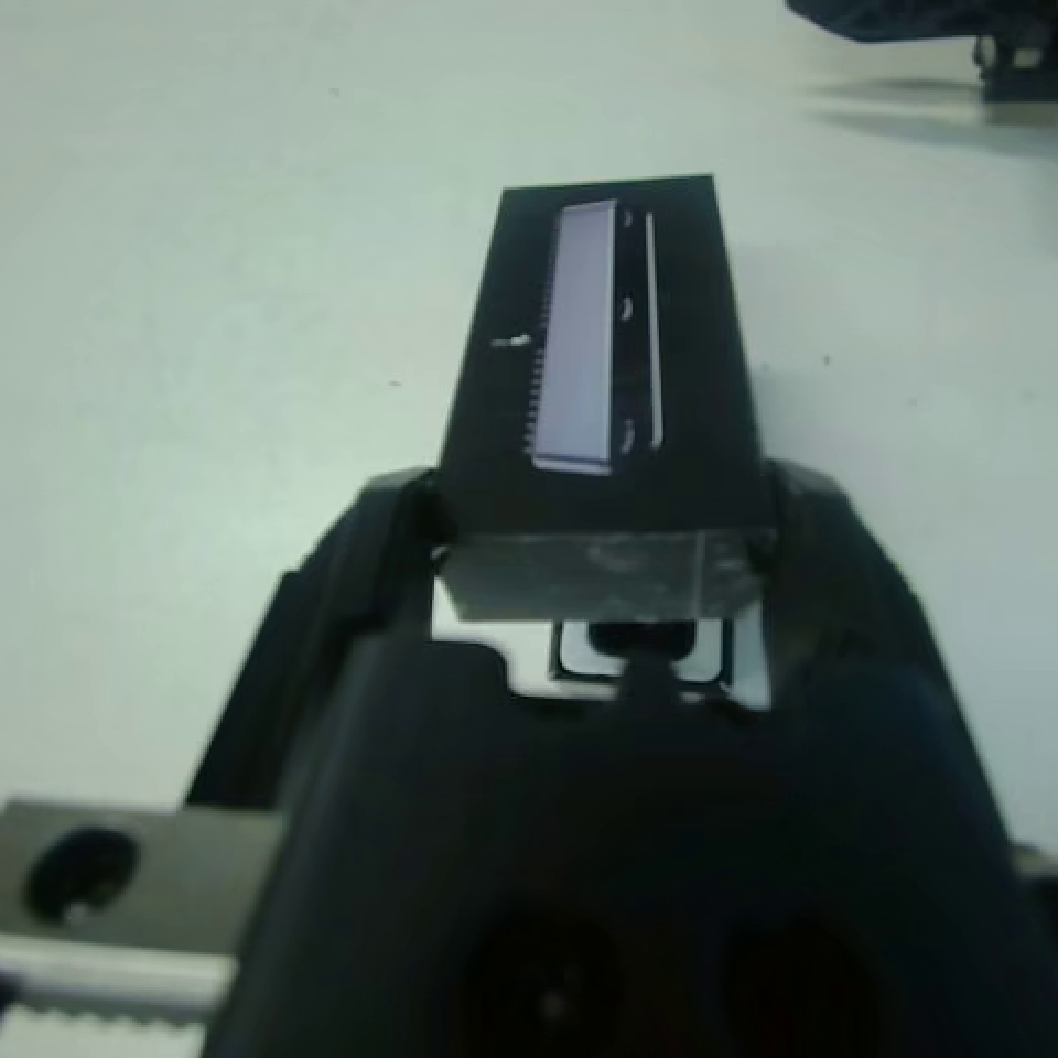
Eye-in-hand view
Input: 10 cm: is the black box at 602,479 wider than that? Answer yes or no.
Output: No.
